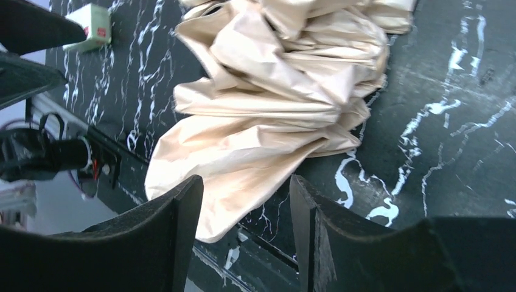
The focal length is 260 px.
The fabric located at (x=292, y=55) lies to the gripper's right.
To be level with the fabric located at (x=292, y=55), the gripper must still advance 0.095 m.
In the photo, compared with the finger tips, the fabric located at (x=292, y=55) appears higher.
